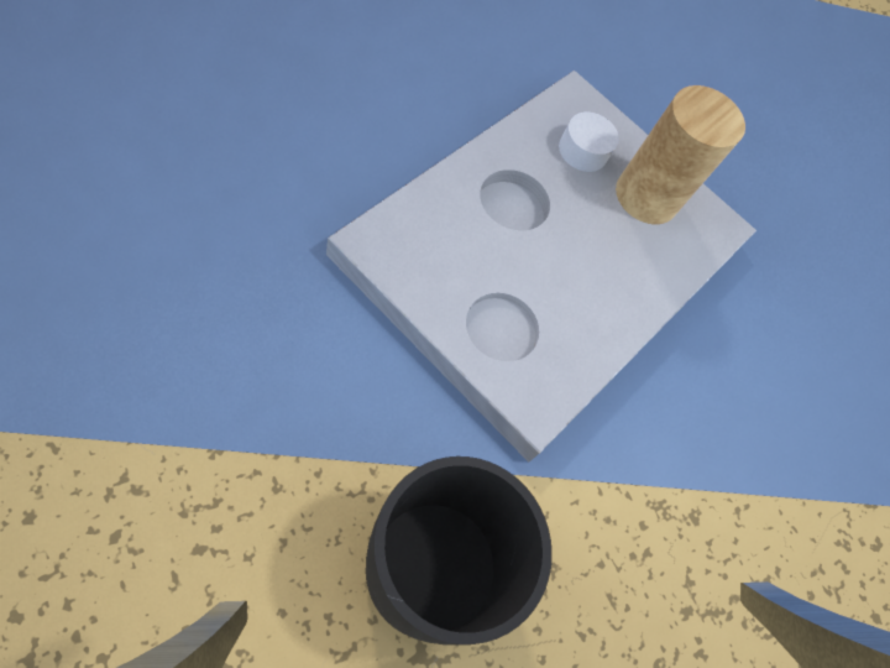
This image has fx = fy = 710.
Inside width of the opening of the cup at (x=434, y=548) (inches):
1.7
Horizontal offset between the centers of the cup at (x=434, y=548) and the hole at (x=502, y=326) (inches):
3.4
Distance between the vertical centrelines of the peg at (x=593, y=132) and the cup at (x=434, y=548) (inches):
7.1
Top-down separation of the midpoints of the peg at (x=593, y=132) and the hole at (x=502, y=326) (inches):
3.7
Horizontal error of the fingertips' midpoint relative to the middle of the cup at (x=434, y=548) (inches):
0.7
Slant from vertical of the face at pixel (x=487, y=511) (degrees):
4
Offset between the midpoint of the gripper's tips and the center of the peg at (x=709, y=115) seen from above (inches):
7.5
